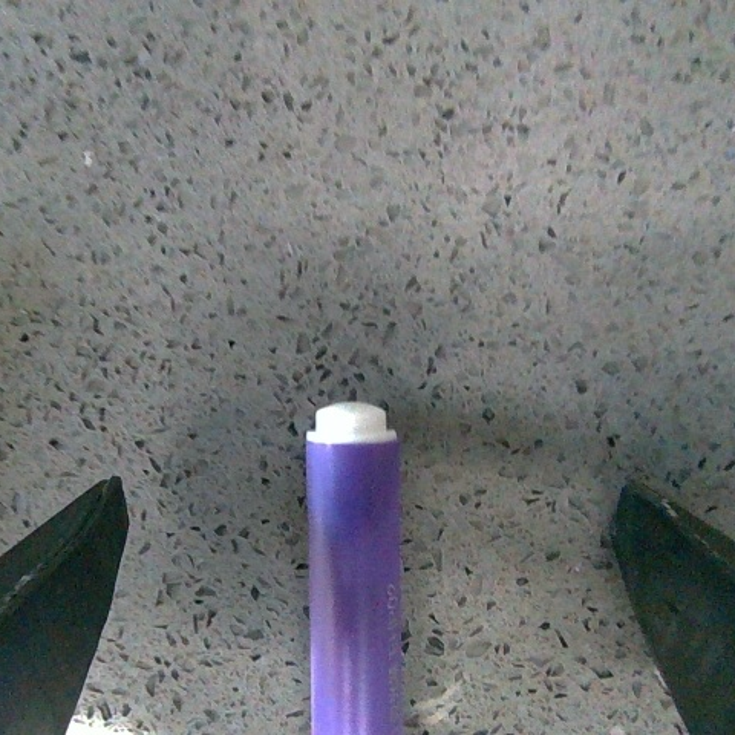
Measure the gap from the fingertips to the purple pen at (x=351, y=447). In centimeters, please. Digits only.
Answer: 1.0
